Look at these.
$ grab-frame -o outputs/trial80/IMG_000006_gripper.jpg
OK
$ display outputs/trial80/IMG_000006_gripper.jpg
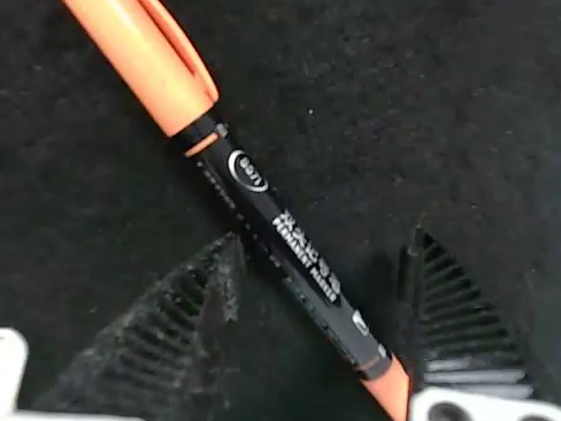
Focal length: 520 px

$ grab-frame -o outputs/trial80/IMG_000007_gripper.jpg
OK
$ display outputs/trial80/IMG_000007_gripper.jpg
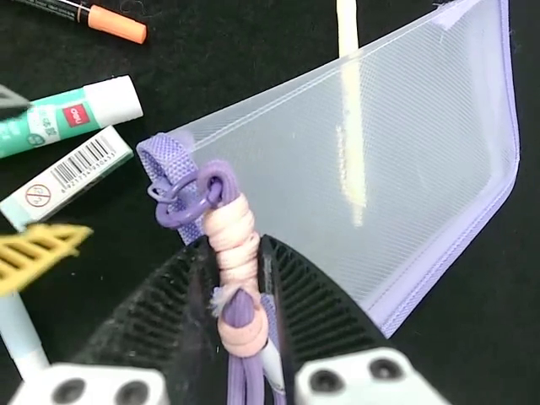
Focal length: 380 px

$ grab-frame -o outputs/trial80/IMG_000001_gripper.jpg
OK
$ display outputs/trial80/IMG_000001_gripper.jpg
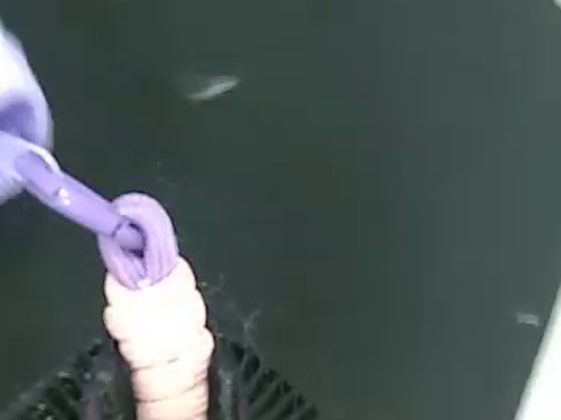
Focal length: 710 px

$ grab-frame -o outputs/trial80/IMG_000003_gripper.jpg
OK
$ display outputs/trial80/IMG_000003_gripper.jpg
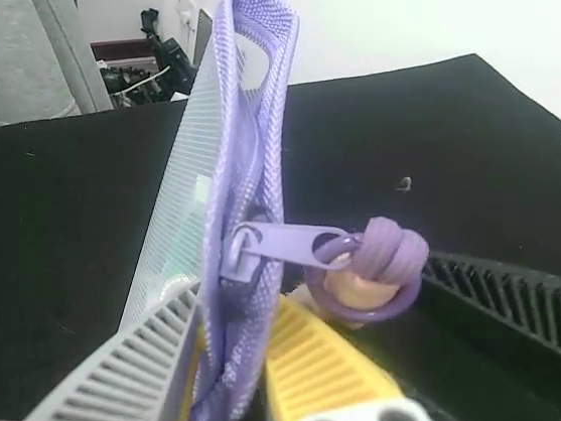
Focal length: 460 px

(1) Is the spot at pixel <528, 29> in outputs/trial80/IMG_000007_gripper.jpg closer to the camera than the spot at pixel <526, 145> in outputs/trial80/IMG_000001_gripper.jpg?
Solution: yes
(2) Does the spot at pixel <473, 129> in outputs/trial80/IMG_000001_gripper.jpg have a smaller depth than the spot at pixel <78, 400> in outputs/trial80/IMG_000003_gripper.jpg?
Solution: no
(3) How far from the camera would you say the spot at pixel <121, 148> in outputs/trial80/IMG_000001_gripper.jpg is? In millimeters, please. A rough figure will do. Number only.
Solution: 286
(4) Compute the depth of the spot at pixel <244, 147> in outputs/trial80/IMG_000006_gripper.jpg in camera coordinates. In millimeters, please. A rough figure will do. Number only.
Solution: 128
